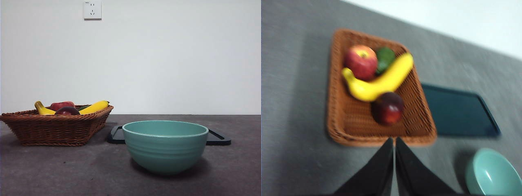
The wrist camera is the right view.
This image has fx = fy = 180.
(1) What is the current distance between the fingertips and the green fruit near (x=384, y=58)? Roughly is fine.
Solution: 32 cm
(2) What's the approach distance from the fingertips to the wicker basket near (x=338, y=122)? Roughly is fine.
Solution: 15 cm
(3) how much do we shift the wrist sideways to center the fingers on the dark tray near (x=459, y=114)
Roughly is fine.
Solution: right by 18 cm
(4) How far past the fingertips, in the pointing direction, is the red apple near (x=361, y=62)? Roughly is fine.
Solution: 26 cm
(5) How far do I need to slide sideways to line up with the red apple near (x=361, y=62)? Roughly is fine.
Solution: left by 7 cm
